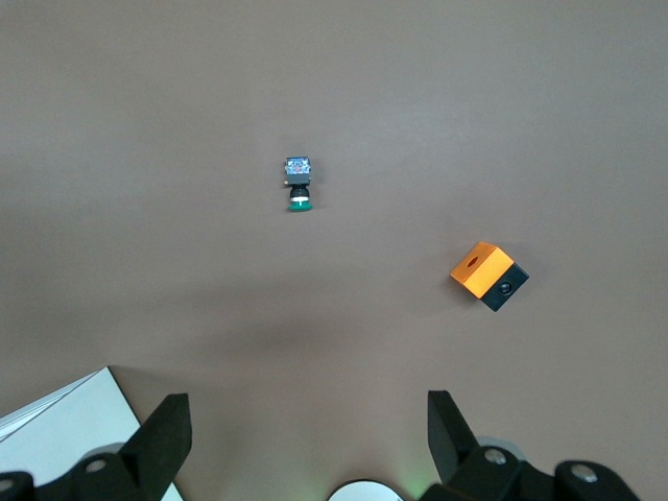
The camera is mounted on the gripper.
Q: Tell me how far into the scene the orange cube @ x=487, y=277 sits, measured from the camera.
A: 570 millimetres.
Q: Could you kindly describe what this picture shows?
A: A plain grey-brown surface holds a small component with a green end and an orange and black block, with a white object at the lower left, a round white shape at the bottom and black gripper parts along the lower edge.
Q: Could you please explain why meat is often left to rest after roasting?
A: Resting lets the juices settle back through the meat so that it stays moist when carved.
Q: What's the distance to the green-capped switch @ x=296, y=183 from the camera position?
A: 605 millimetres.
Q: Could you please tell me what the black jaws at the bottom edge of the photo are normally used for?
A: They are normally used for gripping and holding objects.
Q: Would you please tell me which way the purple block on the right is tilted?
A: The block is orange and black, not purple.
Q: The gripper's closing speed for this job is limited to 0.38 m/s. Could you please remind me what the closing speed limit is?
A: 0.38 m/s
